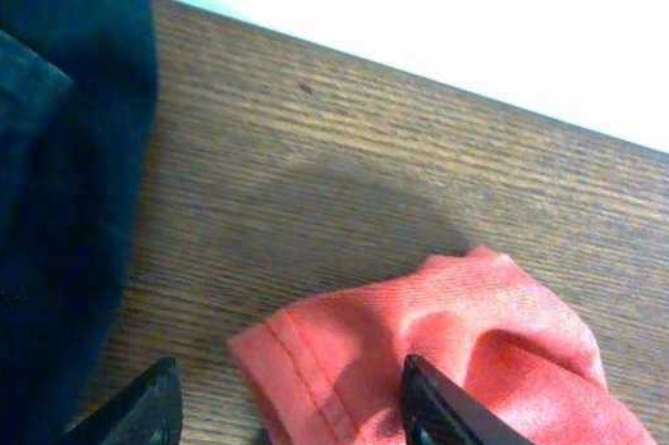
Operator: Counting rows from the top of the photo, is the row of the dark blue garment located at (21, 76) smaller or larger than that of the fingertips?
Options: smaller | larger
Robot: smaller
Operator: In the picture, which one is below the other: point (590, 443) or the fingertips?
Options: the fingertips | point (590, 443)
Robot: point (590, 443)
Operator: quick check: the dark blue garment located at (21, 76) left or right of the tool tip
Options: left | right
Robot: left
